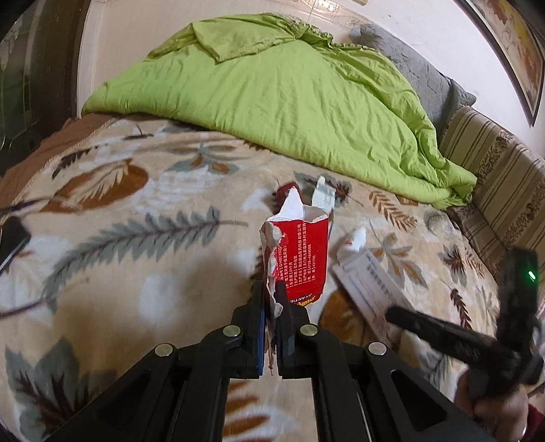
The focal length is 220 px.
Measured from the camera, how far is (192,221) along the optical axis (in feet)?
0.810

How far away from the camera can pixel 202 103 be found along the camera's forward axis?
0.412m

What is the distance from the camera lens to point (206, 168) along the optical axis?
35.3cm

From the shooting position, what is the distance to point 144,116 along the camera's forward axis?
41.4cm

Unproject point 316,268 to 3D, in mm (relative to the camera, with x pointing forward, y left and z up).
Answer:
(146, -30, -32)

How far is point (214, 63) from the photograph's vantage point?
0.416 meters

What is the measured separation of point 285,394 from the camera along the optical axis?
0.135m

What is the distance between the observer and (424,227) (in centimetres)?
48.2

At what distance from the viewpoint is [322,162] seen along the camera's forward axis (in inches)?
19.73

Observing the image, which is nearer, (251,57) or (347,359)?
(347,359)

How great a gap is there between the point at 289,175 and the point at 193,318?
33.3 centimetres

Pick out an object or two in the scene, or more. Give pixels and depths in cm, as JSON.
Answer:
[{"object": "green duvet", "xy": [289, 93], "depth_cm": 47.1}, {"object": "torn red carton", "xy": [300, 257], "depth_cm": 13.7}]

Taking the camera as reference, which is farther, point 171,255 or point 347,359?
point 171,255

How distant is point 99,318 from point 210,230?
15.6 centimetres

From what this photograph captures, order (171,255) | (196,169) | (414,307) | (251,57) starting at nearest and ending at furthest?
1. (171,255)
2. (414,307)
3. (196,169)
4. (251,57)

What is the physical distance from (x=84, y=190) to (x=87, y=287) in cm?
15.6

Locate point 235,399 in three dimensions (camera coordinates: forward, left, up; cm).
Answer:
(12.2, 2.7, -13.2)

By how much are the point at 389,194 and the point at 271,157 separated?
13.77 inches
